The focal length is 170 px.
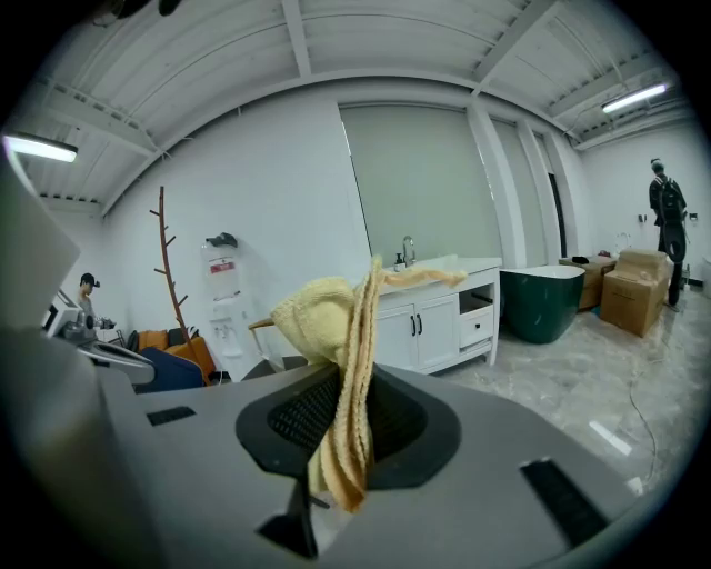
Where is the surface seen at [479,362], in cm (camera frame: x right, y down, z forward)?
(97.0, 63.6, 106.9)

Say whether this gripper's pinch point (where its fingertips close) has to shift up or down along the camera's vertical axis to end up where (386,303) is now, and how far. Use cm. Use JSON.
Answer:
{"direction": "down", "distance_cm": 6.3}

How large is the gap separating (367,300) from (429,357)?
3.464ft

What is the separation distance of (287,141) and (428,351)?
2.002m

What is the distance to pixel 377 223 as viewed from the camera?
1399 mm

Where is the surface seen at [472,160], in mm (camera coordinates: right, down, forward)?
(1295, -1350, 1392)

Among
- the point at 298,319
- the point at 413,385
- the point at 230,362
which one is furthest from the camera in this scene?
the point at 230,362

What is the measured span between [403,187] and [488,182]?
3.523 feet

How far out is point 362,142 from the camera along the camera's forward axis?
132.7cm

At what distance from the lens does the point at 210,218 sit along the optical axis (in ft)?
4.019

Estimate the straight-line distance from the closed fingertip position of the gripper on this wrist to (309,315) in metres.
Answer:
0.039

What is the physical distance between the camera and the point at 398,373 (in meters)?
0.083

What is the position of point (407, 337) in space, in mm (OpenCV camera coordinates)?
(294, 317, 914)

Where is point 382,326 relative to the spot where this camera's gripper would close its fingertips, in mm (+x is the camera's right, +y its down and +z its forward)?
(154, 189, 790)

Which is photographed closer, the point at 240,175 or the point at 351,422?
the point at 351,422

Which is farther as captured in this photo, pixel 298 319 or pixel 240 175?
pixel 240 175

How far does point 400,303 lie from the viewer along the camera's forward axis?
88.3cm

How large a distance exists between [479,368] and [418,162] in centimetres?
187.3

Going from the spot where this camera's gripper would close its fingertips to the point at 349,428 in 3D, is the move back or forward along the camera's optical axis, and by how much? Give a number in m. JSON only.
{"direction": "back", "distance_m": 0.022}

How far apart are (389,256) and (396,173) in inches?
30.67

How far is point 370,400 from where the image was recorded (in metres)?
0.089

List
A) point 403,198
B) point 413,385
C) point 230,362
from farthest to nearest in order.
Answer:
point 403,198 > point 230,362 > point 413,385

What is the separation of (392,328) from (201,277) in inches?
62.27

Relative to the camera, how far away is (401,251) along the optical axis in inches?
56.15

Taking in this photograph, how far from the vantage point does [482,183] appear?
142.4cm

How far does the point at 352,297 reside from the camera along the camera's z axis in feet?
0.339

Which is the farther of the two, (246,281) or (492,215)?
(492,215)
